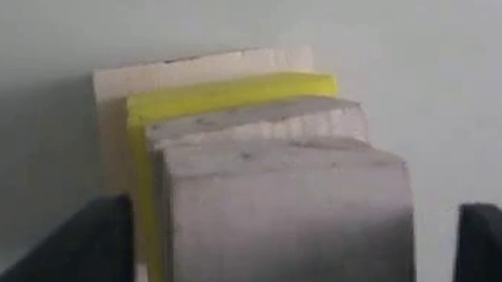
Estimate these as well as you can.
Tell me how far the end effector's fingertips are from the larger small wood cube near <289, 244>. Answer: 0.7 centimetres, roughly.
